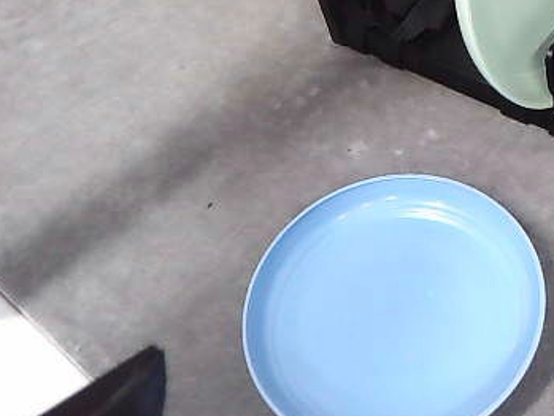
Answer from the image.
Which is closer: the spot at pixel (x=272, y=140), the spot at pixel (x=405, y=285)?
the spot at pixel (x=405, y=285)
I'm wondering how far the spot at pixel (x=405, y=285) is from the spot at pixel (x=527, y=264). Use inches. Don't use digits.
three inches
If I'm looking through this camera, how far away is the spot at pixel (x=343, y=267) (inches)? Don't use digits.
twenty inches
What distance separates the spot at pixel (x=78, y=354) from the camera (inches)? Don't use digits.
twenty-two inches
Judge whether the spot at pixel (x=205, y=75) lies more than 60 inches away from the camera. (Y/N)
N
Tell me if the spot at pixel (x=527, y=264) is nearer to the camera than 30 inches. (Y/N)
Y
